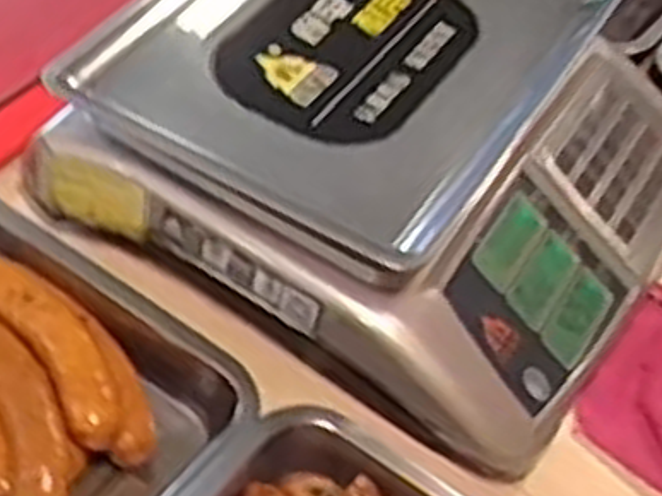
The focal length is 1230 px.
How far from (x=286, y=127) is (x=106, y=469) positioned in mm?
222

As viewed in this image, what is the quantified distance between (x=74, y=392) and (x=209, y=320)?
16.5 cm

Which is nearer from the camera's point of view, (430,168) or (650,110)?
(430,168)

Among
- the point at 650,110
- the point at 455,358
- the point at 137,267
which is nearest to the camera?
the point at 455,358

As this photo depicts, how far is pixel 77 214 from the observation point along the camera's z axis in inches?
29.25

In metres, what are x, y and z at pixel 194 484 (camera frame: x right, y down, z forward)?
(-0.073, 0.125, 0.647)

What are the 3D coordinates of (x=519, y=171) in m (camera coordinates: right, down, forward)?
(0.114, -0.047, 0.783)

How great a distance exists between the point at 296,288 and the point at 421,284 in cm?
6.8

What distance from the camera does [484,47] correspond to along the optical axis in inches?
31.44

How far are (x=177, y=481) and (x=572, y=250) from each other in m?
0.293

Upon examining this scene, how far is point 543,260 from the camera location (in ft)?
2.507

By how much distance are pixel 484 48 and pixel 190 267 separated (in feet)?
0.760

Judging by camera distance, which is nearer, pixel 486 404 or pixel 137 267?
pixel 486 404

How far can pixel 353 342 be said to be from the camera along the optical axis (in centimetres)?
69.2

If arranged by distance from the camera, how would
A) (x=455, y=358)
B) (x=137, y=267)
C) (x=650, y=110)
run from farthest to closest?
(x=650, y=110)
(x=137, y=267)
(x=455, y=358)

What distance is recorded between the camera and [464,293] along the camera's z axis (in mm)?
708

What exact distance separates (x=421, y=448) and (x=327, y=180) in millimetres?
169

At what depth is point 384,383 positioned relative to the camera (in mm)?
699

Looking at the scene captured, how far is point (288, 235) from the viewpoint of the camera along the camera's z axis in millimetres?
697

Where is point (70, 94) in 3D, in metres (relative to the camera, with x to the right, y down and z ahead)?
(-0.151, -0.089, 0.701)

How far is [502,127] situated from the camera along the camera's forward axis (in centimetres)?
77.6

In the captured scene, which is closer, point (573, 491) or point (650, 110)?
point (573, 491)

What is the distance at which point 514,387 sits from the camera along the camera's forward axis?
70.6cm
